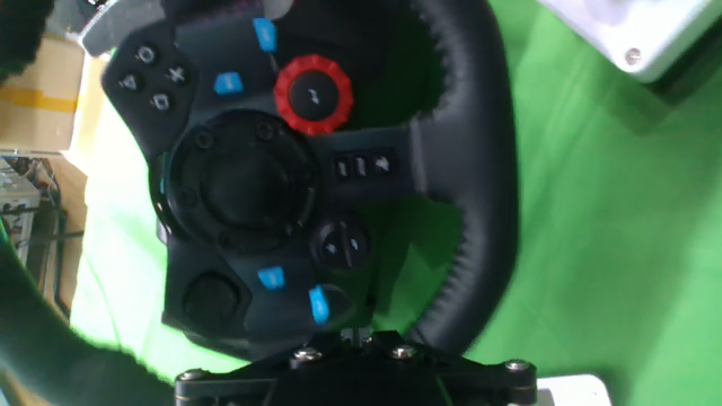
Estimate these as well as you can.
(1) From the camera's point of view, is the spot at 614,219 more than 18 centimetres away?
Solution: Yes
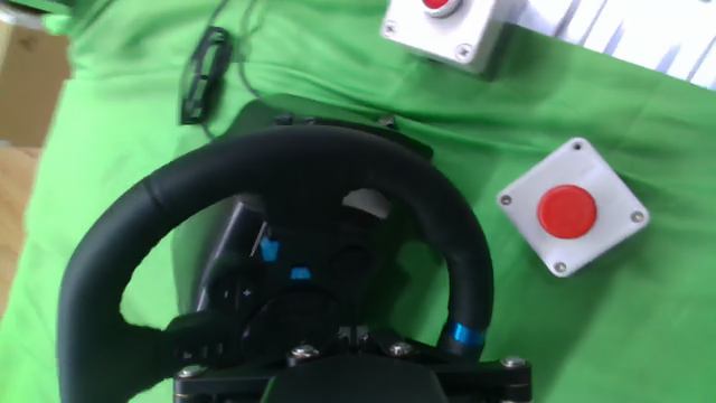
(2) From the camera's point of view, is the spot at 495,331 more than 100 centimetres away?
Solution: No
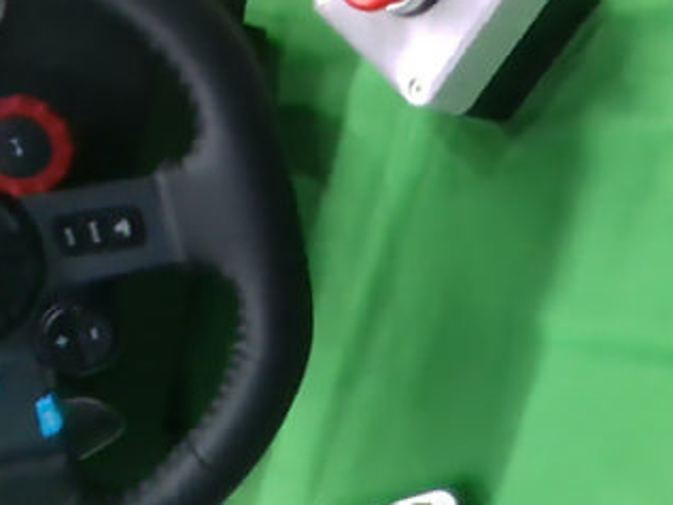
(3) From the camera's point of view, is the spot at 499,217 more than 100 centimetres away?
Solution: No
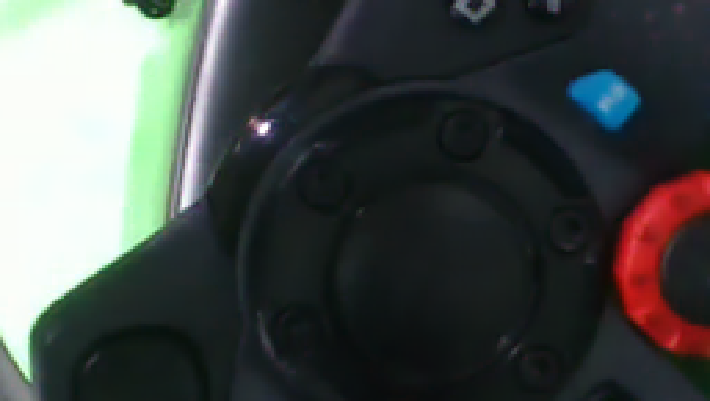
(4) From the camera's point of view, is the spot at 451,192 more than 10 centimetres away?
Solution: Yes
